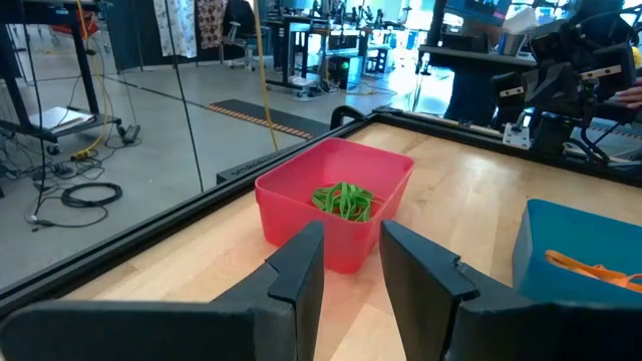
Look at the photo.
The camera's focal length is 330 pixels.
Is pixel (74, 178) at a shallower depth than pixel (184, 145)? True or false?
true
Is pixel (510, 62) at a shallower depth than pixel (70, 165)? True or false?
true
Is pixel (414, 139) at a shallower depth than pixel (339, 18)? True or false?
true
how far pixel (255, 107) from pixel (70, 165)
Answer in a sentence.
They're about 2.01 meters apart.
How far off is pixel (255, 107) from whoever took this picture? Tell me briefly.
Looks like 3.82 meters.
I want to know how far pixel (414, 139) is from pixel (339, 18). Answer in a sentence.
I get 4.50 meters.
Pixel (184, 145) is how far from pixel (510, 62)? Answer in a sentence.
That's roughly 2.40 meters.
